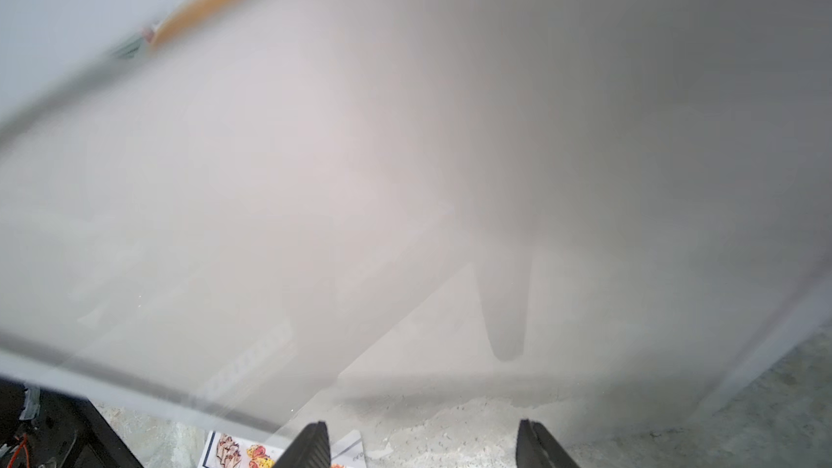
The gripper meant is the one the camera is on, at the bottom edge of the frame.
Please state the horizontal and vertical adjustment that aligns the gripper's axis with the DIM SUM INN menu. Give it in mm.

Left 127 mm, down 139 mm

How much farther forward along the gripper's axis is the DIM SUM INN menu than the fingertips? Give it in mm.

About 84 mm

